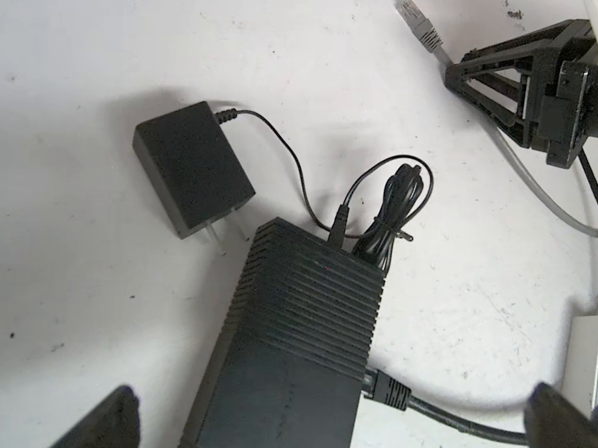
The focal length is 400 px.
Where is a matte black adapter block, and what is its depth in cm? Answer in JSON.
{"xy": [184, 150], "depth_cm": 17.9}
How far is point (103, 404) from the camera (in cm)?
8.4
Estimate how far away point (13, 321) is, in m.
0.152
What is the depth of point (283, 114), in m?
0.238
